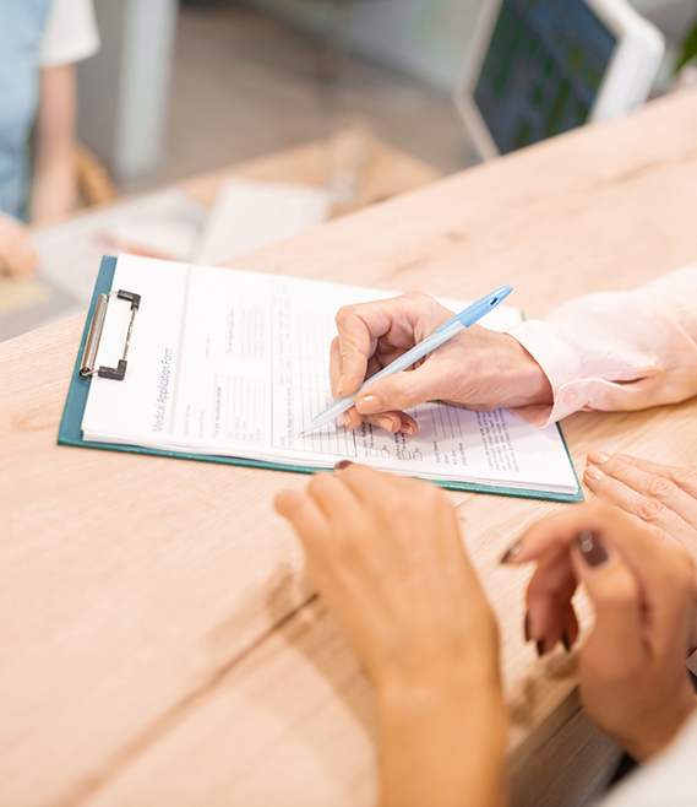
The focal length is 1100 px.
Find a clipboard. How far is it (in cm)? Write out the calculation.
Pixel: (83, 388)
Endpoints: (72, 373), (580, 498)
Span in the image = sqrt((580 - 72)^2 + (498 - 373)^2) = 523 px
True span: about 29.1 cm
Distance from the camera = focal length * true span / span in the image = 1100 * 29.1 / 523 = 61.2 cm
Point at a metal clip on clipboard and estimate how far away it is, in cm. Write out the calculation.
Pixel: (97, 337)
Endpoints: (97, 374), (120, 290)
Span in the image = sqrt((120 - 97)^2 + (374 - 290)^2) = 87 px
True span: about 5.0 cm
Distance from the camera = focal length * true span / span in the image = 1100 * 5.0 / 87 = 63.2 cm
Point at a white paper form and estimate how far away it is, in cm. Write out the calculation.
Pixel: (281, 384)
Endpoints: (104, 332), (571, 469)
Span in the image = sqrt((571 - 104)^2 + (469 - 332)^2) = 487 px
True span: about 28.8 cm
Distance from the camera = focal length * true span / span in the image = 1100 * 28.8 / 487 = 65.1 cm
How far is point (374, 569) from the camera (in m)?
0.53
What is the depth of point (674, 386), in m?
0.72
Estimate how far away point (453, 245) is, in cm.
81.9
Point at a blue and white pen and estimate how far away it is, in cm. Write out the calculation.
Pixel: (415, 355)
Endpoints: (298, 436), (511, 286)
Span in the image = sqrt((511 - 298)^2 + (436 - 286)^2) = 261 px
True span: about 15.0 cm
Distance from the camera = focal length * true span / span in the image = 1100 * 15.0 / 261 = 63.2 cm
